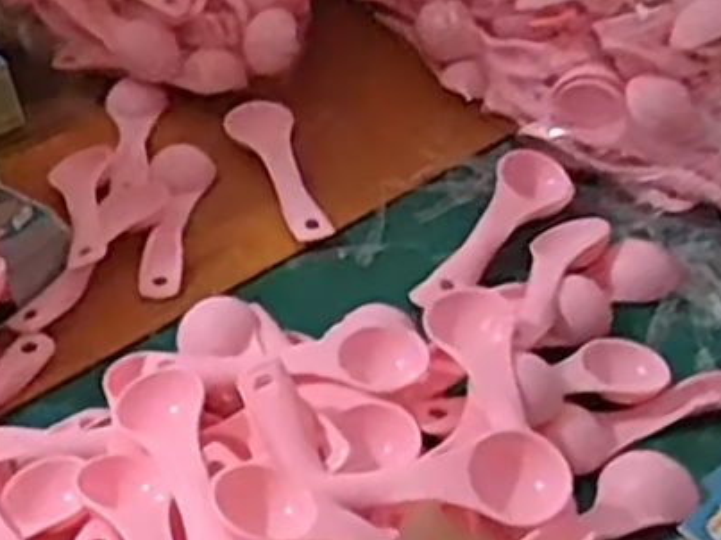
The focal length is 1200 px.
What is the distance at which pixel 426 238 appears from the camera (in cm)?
59.5

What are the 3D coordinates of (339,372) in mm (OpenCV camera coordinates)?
(-9, 41, 473)

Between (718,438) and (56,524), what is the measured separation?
26.2 centimetres

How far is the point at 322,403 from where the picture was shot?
466 mm

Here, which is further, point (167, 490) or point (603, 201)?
point (603, 201)

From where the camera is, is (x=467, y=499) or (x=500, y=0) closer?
(x=467, y=499)

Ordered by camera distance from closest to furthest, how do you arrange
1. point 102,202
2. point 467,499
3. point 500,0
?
1. point 467,499
2. point 102,202
3. point 500,0

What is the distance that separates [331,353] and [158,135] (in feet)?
0.749

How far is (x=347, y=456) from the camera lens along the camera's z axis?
449 millimetres

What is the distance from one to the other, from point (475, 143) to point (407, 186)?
1.71 inches

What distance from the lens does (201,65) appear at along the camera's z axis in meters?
0.677

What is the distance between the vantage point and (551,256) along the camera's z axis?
56.5 cm

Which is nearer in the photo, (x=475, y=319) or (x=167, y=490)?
(x=167, y=490)

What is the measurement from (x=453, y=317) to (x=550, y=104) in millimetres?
171

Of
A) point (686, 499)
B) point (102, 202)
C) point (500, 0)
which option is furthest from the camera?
point (500, 0)

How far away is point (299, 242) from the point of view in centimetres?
59.4

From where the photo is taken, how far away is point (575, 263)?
1.809 ft

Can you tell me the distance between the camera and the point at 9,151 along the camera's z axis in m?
0.666

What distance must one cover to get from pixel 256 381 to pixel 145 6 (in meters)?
0.305

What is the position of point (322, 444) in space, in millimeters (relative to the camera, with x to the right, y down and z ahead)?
(-14, 65, 448)

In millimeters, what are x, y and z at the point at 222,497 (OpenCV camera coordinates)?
(-48, 79, 411)

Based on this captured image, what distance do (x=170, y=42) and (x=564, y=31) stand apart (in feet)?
0.720

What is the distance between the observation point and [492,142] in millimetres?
641
